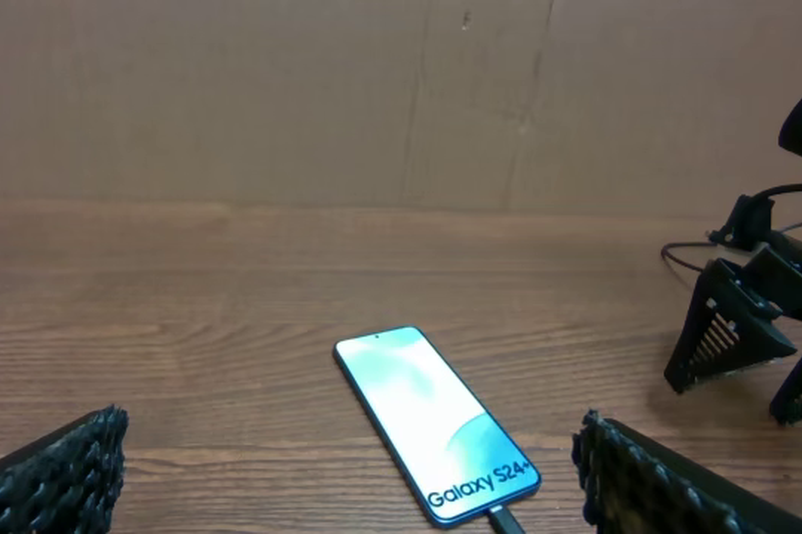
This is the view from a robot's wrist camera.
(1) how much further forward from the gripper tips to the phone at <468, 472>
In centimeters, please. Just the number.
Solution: 12.8
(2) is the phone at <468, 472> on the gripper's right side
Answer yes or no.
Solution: yes
